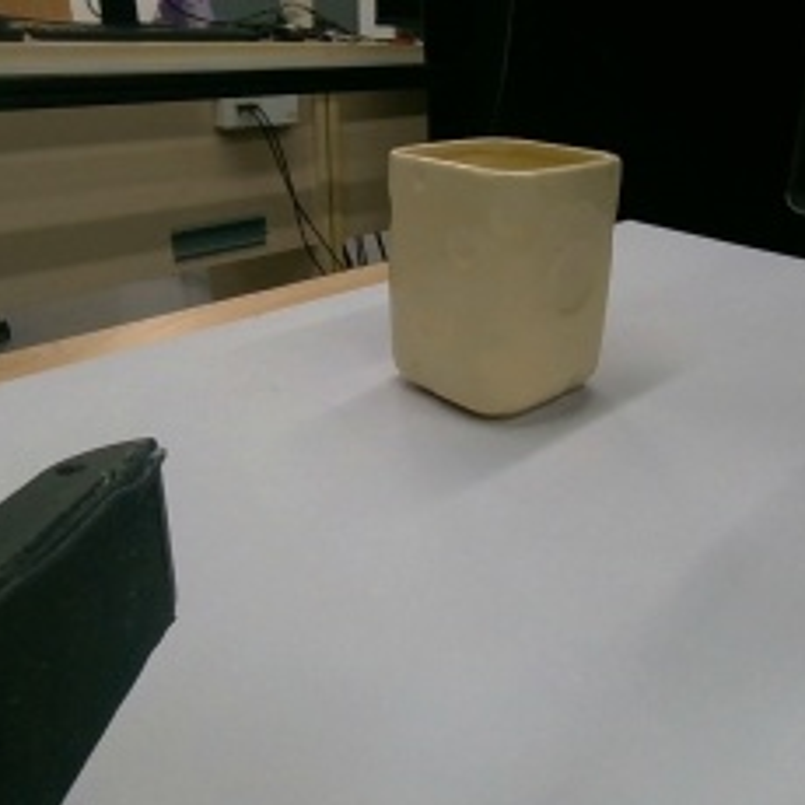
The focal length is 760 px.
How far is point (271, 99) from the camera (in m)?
1.487
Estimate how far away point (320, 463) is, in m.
0.310
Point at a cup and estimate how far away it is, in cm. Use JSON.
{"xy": [505, 271], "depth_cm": 30.6}
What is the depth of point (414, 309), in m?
0.342
